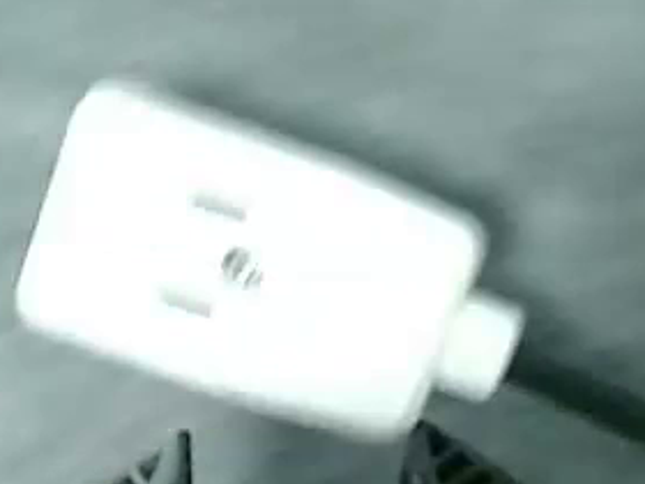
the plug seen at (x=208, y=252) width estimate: 29 millimeters.
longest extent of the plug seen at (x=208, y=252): 56 millimeters.
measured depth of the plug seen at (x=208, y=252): 115 millimeters.
